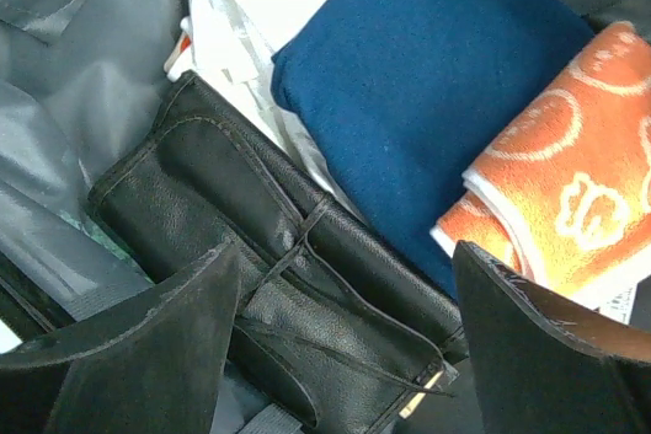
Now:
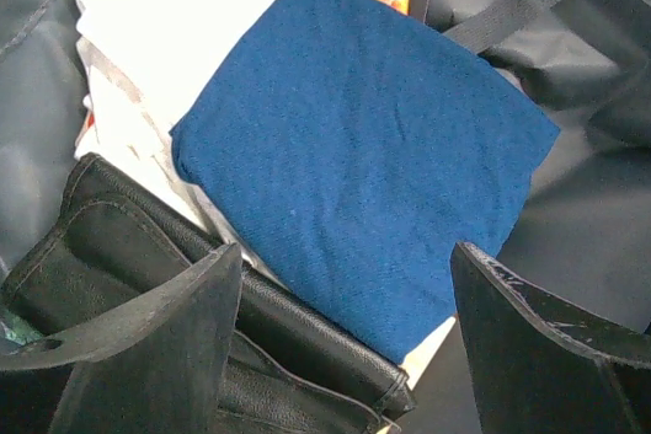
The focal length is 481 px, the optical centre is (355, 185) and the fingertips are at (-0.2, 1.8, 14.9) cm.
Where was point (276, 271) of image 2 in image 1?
[359, 204]
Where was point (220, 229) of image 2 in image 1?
[306, 160]
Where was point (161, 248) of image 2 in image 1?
[252, 169]
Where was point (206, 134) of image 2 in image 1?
[309, 64]
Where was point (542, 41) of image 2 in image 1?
[644, 12]
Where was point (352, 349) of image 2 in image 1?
[424, 289]
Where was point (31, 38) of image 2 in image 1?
out of view
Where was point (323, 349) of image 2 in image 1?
[395, 285]
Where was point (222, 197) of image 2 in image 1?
[318, 126]
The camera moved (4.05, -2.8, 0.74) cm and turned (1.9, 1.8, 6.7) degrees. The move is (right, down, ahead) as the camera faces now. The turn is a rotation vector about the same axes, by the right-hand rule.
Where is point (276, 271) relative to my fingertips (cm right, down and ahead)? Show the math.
Match in image 1: (359, 204)
Lens distortion: small
Without the rotation = (359, 204) rotated by (-1.9, -1.8, -6.7) degrees = (347, 220)
Shift in x = 347 - 276 = 71 px
Pixels from centre = 347 - 355 = -8 px
Depth = (focal length × move right - pixels from centre × move ahead) / shift = (481 × 4.05 - (-8) × 0.74) / 71 = (1948.05 - (-5.92)) / 71 = 1953.97 / 71 = 27.5 cm
Right of the camera = (x - centre x) × depth / focal length = (276 - 355) × 27.5 / 481 = -4.5 cm
Down from the camera = (y - centre y) × depth / focal length = (271 - 185) × 27.5 / 481 = 4.9 cm
From the fingertips = (right, down, depth) - fingertips = (-4.5, 4.9, 27.5) - (-0.2, 1.8, 14.9) = (-4.3, 3.1, 12.6) cm
Would the fingertips close on that exact spot? no
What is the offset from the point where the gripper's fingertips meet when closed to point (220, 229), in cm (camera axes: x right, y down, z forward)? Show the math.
Match in image 1: (306, 160)
Lens distortion: small
Without the rotation = (306, 160) rotated by (-1.9, -1.8, -6.7) degrees = (289, 183)
Shift in x = 289 - 220 = 69 px
Pixels from centre = 289 - 355 = -66 px
Depth = (focal length × move right - pixels from centre × move ahead) / shift = (481 × 4.05 - (-66) × 0.74) / 69 = (1948.05 - (-48.84)) / 69 = 1996.89 / 69 = 28.9 cm
Right of the camera = (x - centre x) × depth / focal length = (220 - 355) × 28.9 / 481 = -8.1 cm
Down from the camera = (y - centre y) × depth / focal length = (229 - 185) × 28.9 / 481 = 2.6 cm
From the fingertips = (right, down, depth) - fingertips = (-8.1, 2.6, 28.9) - (-0.2, 1.8, 14.9) = (-7.9, 0.8, 14.0) cm
Would the fingertips close on that exact spot? no
